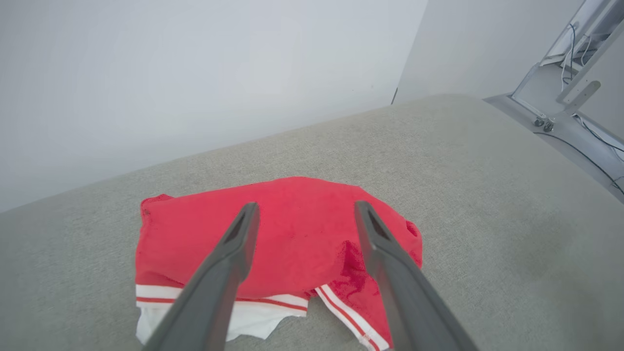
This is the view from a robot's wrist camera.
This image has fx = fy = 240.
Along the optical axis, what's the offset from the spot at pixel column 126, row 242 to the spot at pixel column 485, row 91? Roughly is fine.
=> That's about 0.89 meters.
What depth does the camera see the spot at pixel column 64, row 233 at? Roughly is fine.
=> 0.28 meters.
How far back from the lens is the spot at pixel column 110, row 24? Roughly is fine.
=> 0.32 meters or so.
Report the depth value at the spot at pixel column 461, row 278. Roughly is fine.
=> 0.28 meters from the camera.
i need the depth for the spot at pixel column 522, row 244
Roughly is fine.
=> I'd say 0.31 meters.
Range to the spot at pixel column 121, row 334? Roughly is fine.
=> 0.21 meters, roughly.
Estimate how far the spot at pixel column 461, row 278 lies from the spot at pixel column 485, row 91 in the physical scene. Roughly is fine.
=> Estimated: 1.24 meters.
